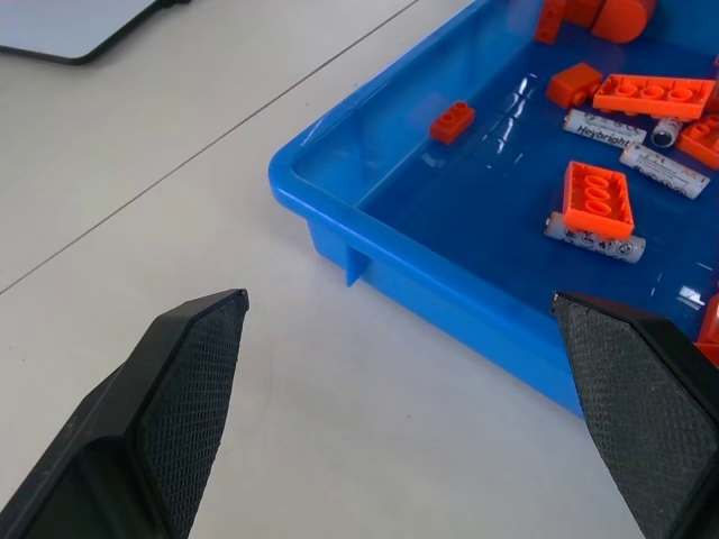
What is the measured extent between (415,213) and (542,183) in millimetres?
79

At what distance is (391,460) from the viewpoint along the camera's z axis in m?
0.175

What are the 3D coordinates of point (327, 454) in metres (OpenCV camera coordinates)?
(-0.013, 0.073, 0.177)

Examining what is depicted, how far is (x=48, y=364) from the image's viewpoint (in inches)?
7.78

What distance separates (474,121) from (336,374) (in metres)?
0.188

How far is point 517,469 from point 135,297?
19.0 centimetres

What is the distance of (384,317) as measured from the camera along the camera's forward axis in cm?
21.1

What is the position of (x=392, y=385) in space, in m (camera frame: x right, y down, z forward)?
(0.015, 0.049, 0.193)

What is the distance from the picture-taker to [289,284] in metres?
0.220

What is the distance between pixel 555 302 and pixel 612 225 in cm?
13.0

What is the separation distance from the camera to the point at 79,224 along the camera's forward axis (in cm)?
24.2

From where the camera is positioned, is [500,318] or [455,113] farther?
[455,113]

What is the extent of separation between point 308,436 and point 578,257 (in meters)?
0.160

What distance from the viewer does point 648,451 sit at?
6.7cm

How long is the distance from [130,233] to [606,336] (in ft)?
0.770

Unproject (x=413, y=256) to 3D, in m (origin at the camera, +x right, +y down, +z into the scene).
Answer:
(0.020, -0.006, 0.159)

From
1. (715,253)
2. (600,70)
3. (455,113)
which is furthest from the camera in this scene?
(600,70)

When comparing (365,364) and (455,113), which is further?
(455,113)

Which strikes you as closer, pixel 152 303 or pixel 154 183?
pixel 152 303

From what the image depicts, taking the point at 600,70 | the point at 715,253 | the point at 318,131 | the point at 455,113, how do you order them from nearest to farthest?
the point at 318,131 < the point at 715,253 < the point at 455,113 < the point at 600,70

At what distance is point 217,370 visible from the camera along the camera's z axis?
0.083 m

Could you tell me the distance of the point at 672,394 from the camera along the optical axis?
63mm

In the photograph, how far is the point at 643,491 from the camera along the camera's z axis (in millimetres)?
69
